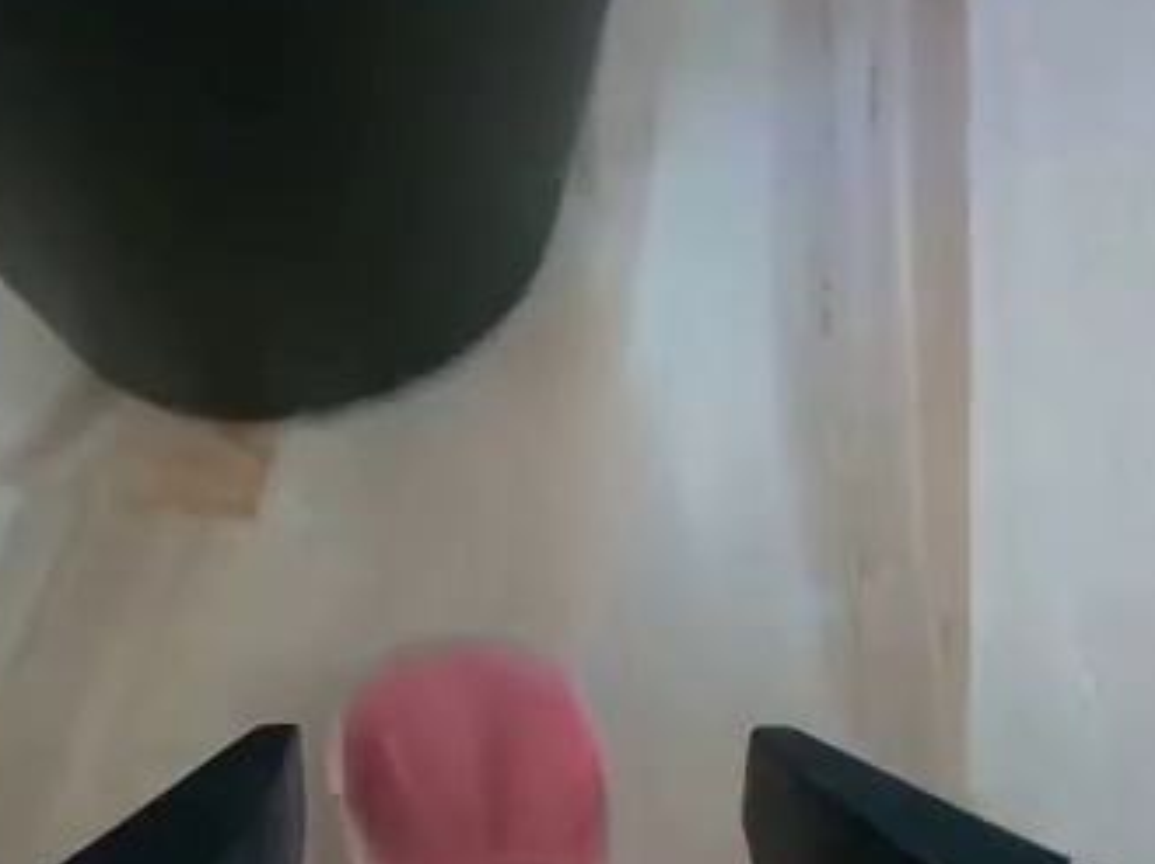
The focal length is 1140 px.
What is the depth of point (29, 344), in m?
0.17
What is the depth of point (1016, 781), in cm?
12.7
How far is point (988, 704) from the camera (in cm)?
13.1
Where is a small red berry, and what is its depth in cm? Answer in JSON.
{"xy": [477, 795], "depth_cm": 11.6}
